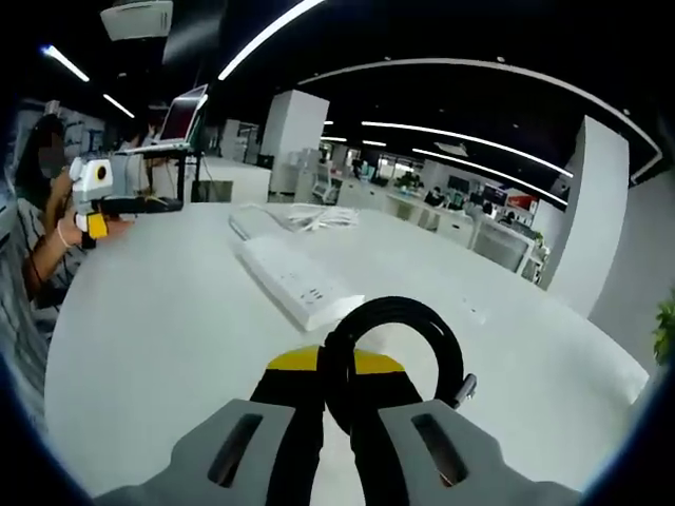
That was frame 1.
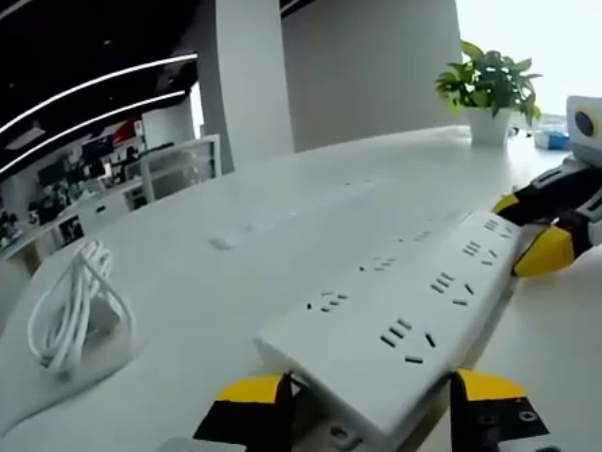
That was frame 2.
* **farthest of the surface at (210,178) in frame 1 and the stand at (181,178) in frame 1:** The surface at (210,178) in frame 1
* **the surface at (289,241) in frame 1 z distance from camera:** 1.6 ft
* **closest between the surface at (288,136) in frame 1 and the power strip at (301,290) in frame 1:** The power strip at (301,290) in frame 1
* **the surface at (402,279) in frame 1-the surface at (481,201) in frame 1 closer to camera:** The surface at (402,279) in frame 1
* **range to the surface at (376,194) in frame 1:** 9.4 ft
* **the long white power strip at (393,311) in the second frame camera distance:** 0.4 ft
